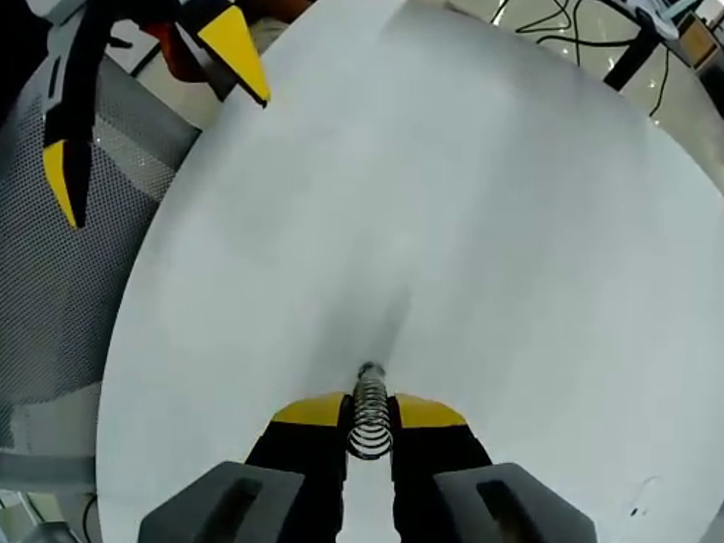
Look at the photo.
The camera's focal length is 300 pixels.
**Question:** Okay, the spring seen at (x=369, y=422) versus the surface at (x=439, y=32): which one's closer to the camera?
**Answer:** The spring seen at (x=369, y=422)

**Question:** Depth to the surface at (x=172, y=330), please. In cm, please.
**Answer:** Around 20.3 cm

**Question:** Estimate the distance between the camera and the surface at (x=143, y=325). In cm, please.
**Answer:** Around 20.5 cm

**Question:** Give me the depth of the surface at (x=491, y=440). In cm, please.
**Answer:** Around 18.1 cm

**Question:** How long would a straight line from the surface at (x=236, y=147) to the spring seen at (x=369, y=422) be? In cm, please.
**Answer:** Around 23.5 cm

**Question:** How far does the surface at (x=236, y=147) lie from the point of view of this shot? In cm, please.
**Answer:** Around 22.9 cm

